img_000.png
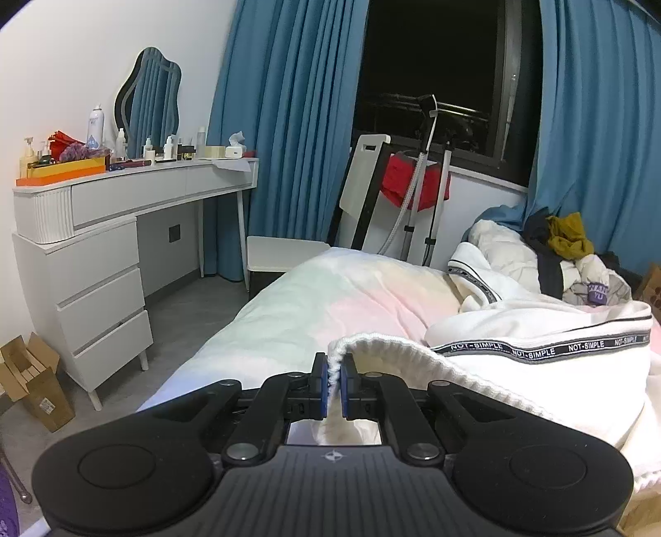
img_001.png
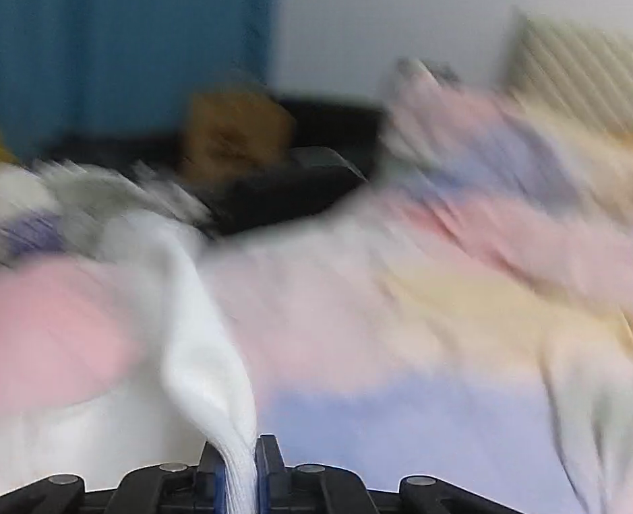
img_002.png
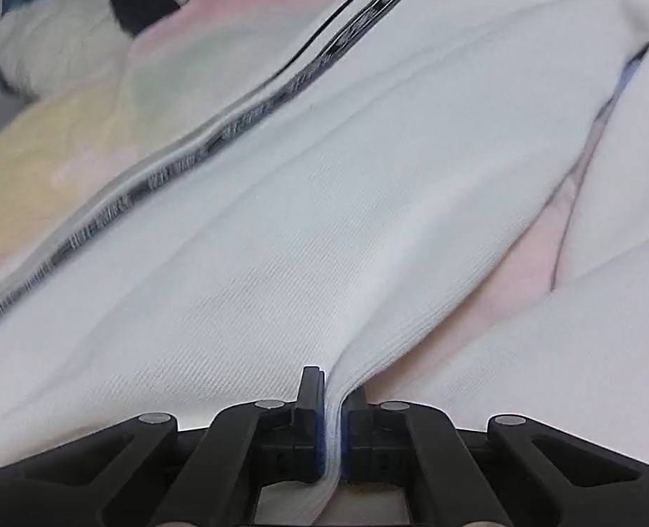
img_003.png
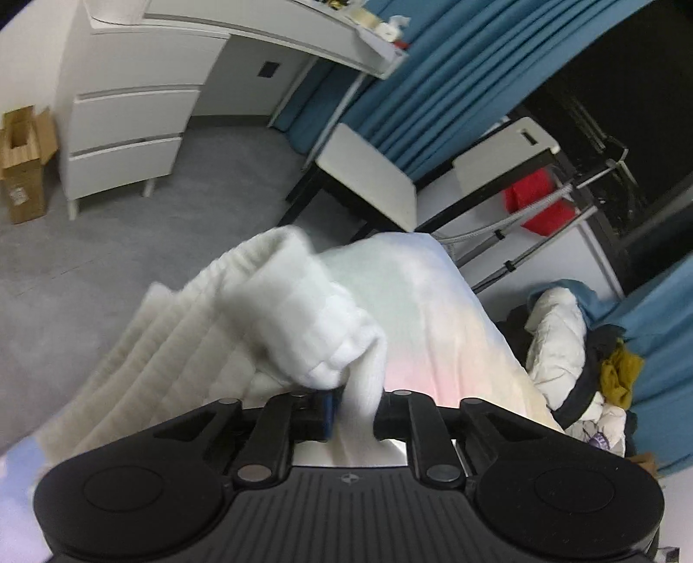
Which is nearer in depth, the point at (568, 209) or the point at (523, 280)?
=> The point at (568, 209)
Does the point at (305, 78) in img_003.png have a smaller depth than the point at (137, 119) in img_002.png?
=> No
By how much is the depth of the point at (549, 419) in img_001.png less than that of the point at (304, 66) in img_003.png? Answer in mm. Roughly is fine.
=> 979 millimeters
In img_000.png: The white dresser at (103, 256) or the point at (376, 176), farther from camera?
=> The point at (376, 176)
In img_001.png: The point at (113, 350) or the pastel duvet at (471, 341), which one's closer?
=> The point at (113, 350)
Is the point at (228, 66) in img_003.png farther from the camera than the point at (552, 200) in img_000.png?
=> No
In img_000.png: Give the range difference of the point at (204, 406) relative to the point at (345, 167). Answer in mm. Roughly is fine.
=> -1465 millimeters
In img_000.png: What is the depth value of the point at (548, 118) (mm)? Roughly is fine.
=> 1064 millimeters
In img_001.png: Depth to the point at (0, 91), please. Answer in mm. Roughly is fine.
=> 1101 millimeters
